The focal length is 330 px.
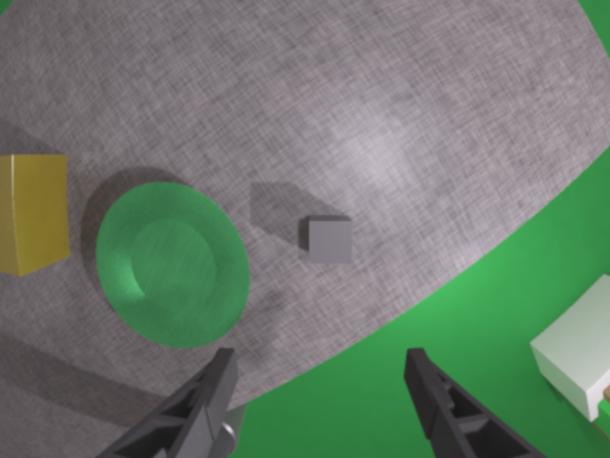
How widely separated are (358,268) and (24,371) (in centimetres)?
54.8

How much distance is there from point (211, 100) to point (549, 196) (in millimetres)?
376

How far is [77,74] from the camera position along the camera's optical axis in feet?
0.95

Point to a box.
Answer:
(13, 212)

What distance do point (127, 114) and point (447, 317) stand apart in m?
1.18

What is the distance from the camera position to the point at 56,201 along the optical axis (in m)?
0.29

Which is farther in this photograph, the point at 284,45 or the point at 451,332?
the point at 451,332

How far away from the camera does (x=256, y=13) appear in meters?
0.28

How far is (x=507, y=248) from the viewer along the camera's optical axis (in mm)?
1073

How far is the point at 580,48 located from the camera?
26.5 centimetres

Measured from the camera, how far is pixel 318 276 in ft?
1.06

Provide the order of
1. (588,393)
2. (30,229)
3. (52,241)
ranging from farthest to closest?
1. (588,393)
2. (52,241)
3. (30,229)

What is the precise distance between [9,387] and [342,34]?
75.0 centimetres

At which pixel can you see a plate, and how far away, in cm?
(173, 265), 32.0 cm

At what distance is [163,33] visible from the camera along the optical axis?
28.1cm

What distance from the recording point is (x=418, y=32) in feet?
0.91

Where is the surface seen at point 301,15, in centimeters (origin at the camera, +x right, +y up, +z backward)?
(-0.6, 20.9, -27.7)

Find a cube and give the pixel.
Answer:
(330, 239)

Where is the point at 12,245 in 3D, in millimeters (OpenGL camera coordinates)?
(-288, -18, -236)

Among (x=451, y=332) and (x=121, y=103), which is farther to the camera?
(x=451, y=332)
